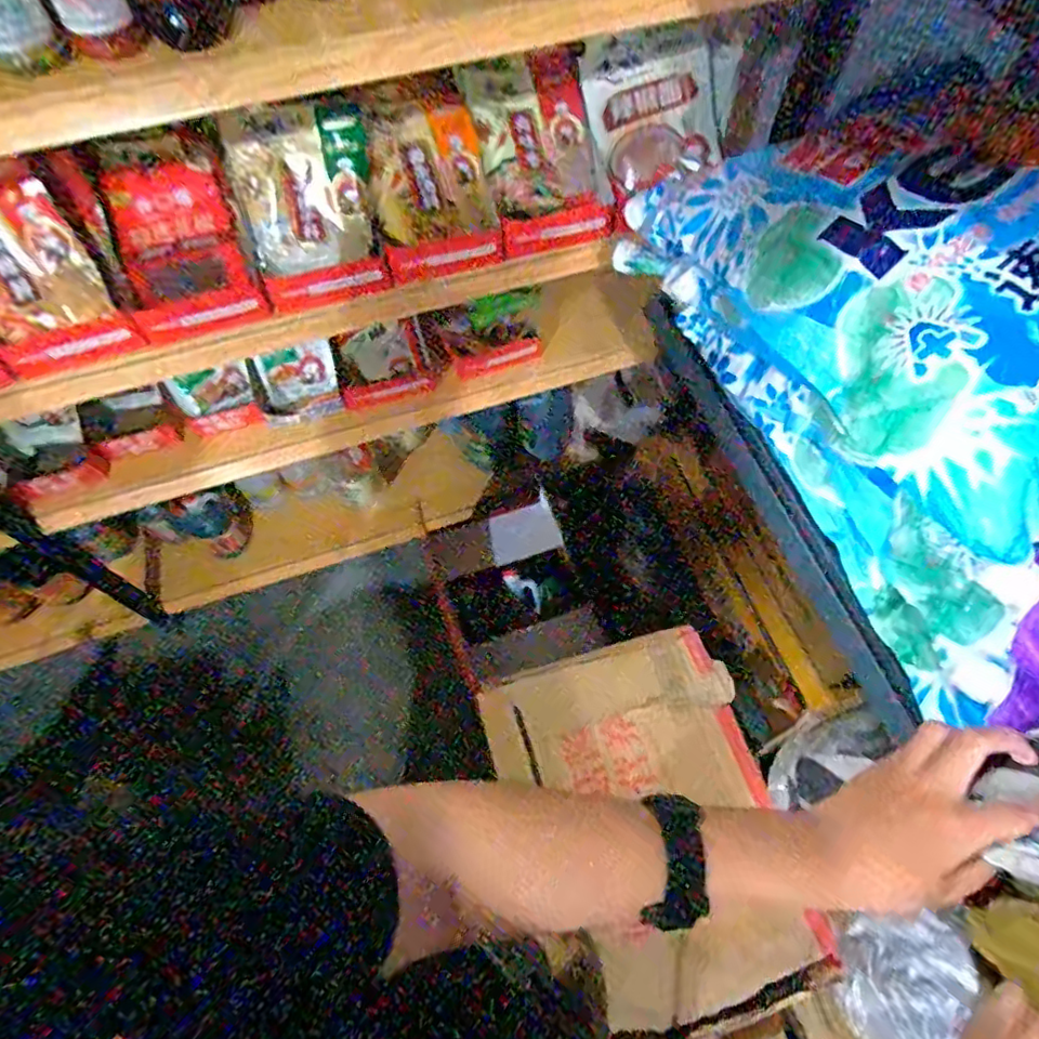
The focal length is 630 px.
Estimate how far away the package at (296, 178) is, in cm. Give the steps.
Edge pixels: (285, 103), (316, 270)
Actual size ≈ 21.1 cm
Size in pixels = √((316 − 285)² + (270 − 103)²) = 170 px
Distance = focal length × actual size ÷ size in pixels = 630 × 21.1 ÷ 170 = 78.2 cm
